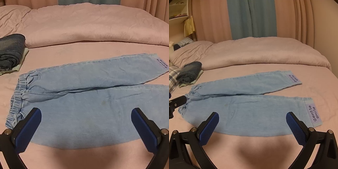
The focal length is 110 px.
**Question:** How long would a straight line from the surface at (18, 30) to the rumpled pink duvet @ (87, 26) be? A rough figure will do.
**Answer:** Around 21 inches.

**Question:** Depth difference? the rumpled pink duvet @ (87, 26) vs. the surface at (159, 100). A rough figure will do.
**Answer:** Around 9 inches.

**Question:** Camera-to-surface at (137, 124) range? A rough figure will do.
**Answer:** Around 4 inches.

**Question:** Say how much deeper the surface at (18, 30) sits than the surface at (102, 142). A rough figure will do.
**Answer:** Around 16 inches.

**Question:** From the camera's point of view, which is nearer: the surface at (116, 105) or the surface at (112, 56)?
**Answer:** The surface at (116, 105).

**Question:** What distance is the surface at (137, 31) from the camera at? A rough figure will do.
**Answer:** Around 20 inches.

